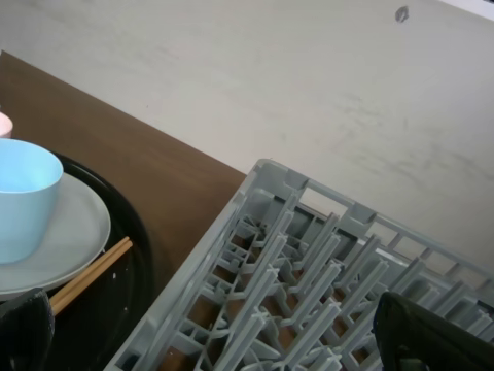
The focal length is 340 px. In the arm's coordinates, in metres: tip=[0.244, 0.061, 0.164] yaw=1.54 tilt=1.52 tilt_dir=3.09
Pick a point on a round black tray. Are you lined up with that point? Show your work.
Round black tray: at (96, 323)
Spot straight below the gripper: below the picture
Gap right in the picture ≈ -0.034 m
Gap up in the picture ≈ 0.119 m
Picture right, in the arm's axes = (cos(yaw), sin(yaw)) = (cos(1.54), sin(1.54)) = (0.031, 1.000)
Picture up, in the arm's axes = (-sin(yaw), cos(yaw)) = (-1.000, 0.031)
Move = gap right × picture right + gap up × picture up = -0.034 × (0.031, 1.000) + 0.119 × (-1.000, 0.031) = (-0.120, -0.030) m
Target = tip + move = (0.244, 0.061) + (-0.120, -0.030) = (0.124, 0.031) m
Length of the move = √((-0.120)² + (-0.030)²) = 0.124 m
Lined up (within 0.02 m)? 0.124 ≥ 0.02, so no
